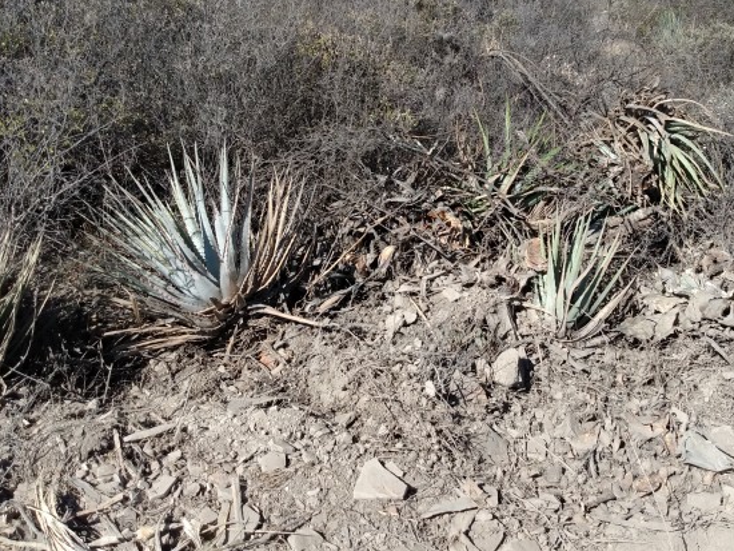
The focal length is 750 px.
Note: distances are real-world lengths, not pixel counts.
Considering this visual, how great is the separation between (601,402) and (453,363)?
0.80 meters

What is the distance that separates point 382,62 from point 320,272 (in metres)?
2.64

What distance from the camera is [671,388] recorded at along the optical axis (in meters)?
4.04

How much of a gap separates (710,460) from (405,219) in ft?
7.63

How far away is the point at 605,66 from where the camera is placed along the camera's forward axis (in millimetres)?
7263

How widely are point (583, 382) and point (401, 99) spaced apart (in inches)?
123

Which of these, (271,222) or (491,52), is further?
(491,52)

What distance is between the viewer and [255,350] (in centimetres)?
421

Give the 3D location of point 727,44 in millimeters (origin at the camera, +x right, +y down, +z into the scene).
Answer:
(4392, -2805, 8665)

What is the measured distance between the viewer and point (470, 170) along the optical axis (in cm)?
520

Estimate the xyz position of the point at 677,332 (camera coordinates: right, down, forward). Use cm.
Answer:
(184, 34, 435)

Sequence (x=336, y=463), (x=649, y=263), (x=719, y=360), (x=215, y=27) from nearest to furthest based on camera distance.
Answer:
1. (x=336, y=463)
2. (x=719, y=360)
3. (x=649, y=263)
4. (x=215, y=27)

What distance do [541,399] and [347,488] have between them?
1.18m

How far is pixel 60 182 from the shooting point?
4.80 m

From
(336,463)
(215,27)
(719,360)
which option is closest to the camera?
(336,463)

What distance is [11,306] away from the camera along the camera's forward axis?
376cm

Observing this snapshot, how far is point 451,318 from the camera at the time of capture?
166 inches

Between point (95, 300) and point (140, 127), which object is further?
point (140, 127)

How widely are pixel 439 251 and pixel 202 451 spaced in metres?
2.00

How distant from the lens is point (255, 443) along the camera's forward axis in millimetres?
3594

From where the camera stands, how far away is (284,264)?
4.37 m

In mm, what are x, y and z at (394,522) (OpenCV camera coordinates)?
(122, 1053, 3279)

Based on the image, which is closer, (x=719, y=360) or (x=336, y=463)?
(x=336, y=463)
